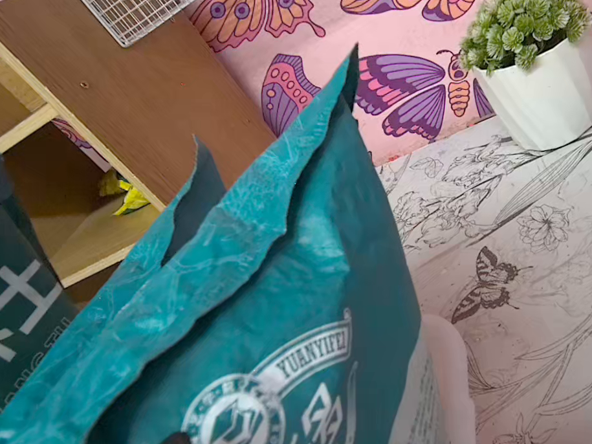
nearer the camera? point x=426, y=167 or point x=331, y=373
Point x=331, y=373
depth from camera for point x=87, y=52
48.8 cm
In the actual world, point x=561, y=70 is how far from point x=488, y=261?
20.1 cm
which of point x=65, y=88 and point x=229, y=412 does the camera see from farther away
Point x=65, y=88
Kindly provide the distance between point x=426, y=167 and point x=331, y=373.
53.1 cm
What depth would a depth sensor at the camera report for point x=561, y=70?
39.5 cm
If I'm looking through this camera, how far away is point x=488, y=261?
42.0 cm
